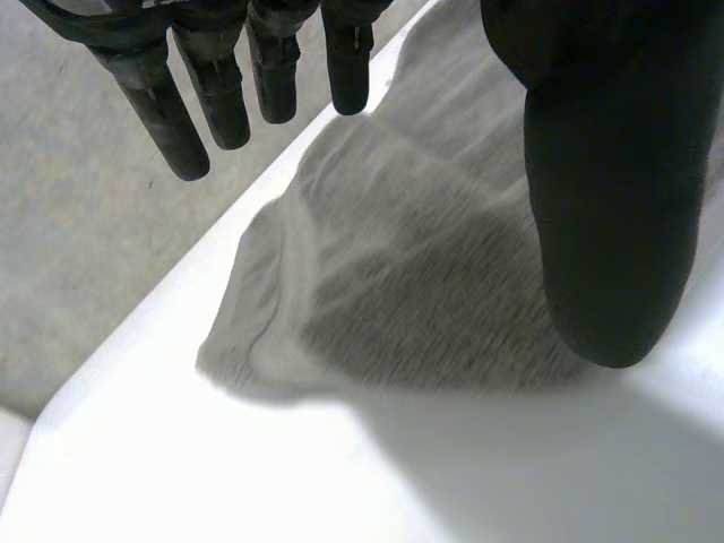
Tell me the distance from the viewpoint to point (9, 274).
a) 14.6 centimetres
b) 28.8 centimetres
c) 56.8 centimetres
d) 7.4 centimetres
c)
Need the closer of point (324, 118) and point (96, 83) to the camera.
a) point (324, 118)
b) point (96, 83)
b)
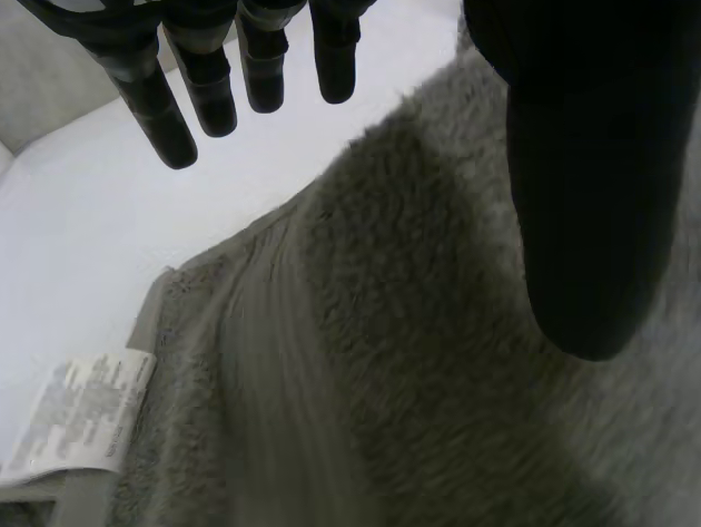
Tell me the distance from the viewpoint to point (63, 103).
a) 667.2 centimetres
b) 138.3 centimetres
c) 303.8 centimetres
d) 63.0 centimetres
d)
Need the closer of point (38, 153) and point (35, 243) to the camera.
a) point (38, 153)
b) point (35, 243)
b)
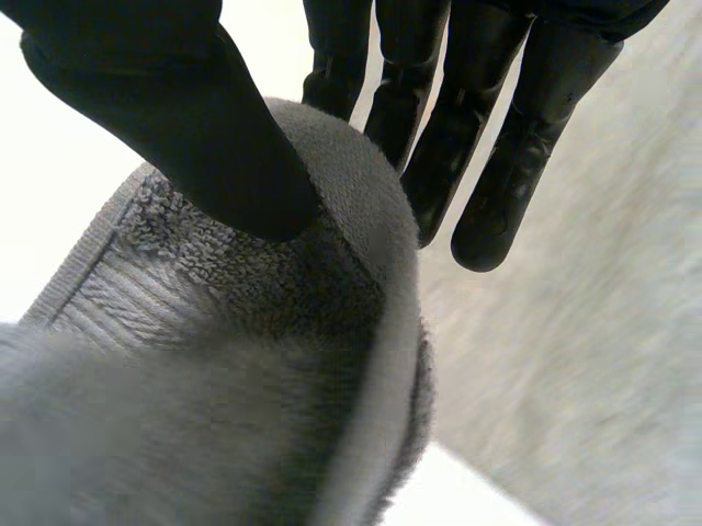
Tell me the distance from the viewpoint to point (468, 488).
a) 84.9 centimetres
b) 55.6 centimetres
b)
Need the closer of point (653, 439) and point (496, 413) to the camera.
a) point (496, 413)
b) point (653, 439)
b)
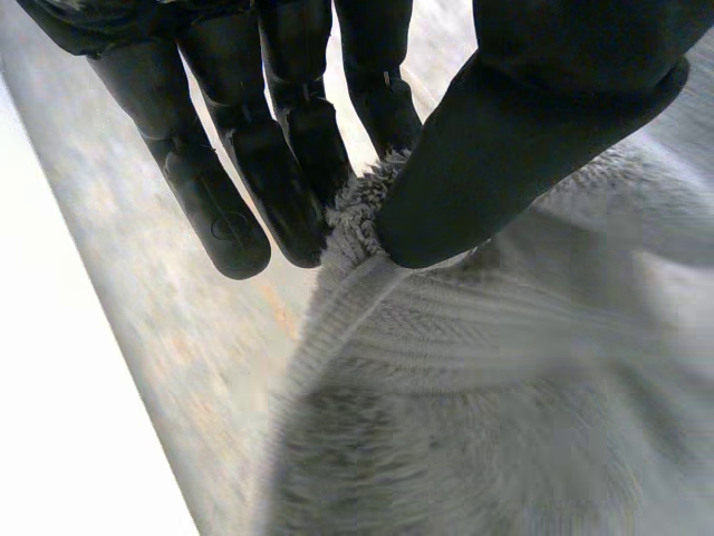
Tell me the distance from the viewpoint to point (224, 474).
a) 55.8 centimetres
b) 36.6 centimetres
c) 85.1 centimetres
a)
